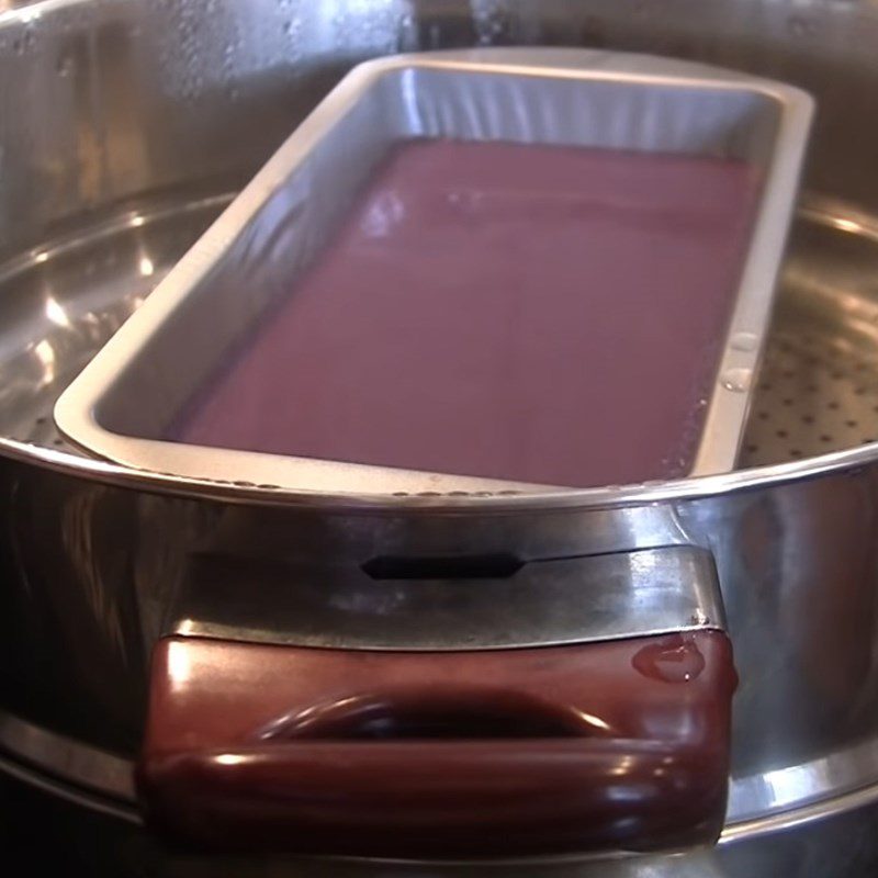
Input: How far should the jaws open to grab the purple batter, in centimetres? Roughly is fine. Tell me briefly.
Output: 8 centimeters, roughly.
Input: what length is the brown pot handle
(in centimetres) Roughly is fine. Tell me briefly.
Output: It's about 9 centimeters long.
